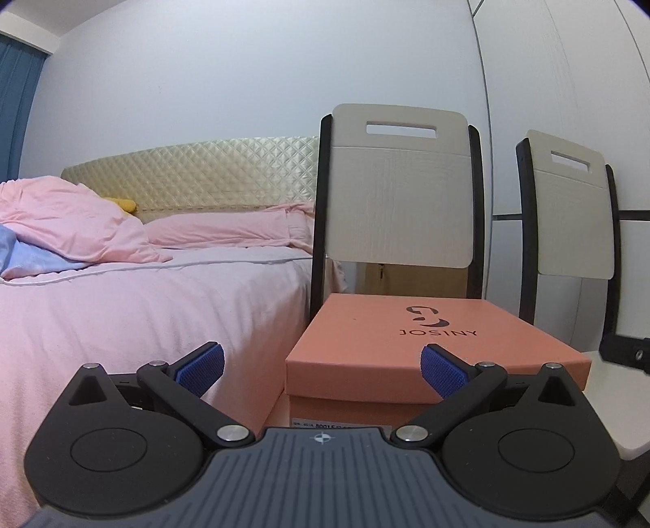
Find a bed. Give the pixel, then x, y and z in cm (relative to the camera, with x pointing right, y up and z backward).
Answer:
(141, 308), at (-15.0, -2.9, -22.0)

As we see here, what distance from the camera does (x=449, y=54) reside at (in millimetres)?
1255

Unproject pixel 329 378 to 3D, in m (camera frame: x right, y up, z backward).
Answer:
(0.005, -0.085, -0.236)

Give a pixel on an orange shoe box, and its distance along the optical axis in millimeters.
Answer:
(410, 344), 273 millimeters

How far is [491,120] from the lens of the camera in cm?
127.3

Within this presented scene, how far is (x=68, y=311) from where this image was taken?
169 millimetres

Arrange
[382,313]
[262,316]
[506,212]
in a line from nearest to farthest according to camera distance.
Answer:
1. [262,316]
2. [382,313]
3. [506,212]

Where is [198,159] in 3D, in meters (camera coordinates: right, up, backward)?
(-0.598, 0.548, -1.308)

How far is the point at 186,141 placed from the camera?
138.9 cm

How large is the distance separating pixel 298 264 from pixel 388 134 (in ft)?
1.076

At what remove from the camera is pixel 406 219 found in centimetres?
56.7

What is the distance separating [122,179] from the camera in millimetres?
1341

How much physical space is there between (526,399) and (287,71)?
1.684m

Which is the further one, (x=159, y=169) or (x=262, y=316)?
(x=159, y=169)

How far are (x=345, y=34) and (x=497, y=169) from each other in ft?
3.564

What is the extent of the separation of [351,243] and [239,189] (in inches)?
35.47

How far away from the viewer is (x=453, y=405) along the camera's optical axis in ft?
0.234

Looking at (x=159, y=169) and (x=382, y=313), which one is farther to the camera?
(x=159, y=169)

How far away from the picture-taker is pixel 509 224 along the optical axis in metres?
1.209

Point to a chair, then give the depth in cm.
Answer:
[398, 204], 56.8 cm
